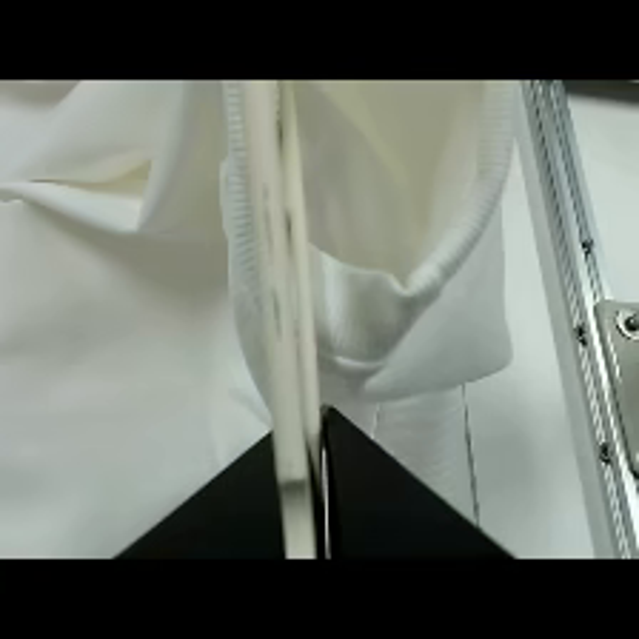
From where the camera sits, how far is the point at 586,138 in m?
0.463

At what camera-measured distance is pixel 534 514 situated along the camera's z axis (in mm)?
344

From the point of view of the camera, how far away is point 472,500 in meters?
0.339

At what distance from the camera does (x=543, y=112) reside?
1.510 feet

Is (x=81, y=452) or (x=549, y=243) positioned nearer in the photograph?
(x=81, y=452)

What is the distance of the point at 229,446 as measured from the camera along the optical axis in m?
0.313

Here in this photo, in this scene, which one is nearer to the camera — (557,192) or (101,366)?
(101,366)

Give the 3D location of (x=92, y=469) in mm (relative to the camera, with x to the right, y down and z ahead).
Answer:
(-88, 60, 295)

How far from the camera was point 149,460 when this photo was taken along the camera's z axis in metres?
0.302

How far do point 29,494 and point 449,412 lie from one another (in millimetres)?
204

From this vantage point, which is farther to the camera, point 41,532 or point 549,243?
point 549,243

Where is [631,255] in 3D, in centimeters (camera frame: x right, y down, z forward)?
(20.8, -4.6, 42.6)

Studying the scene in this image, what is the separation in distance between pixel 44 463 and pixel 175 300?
96 mm

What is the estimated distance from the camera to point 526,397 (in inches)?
14.61

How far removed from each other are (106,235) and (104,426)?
0.307 feet

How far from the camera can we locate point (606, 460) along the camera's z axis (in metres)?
0.362

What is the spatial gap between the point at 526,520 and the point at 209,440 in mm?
163

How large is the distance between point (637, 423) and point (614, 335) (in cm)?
5.1

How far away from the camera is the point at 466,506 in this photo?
337mm

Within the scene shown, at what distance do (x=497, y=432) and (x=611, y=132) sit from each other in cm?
24.7

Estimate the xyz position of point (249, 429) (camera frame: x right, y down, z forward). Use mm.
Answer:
(-22, 46, 318)
